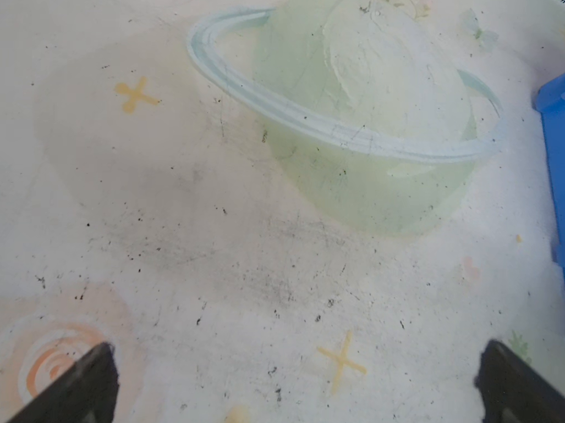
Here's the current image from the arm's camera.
What is the depth value of point (x=224, y=239) (inches)? Digits only.
8.4
What distance is there between point (x=379, y=308) and point (x=97, y=1) (inches)? Digits only.
9.7
Please compute the straight-line distance between point (x=55, y=352) and point (x=241, y=165). [inches] Digits only.
4.8
How far away does point (x=379, y=308) sit from the point where this was shot (inches)? Digits only.
9.4
How much distance separates the camera from point (x=55, y=352) (inches)? Digits only.
7.1
For the log: distance between point (x=224, y=239) and point (x=149, y=304) (inches)? Digits only.
1.9
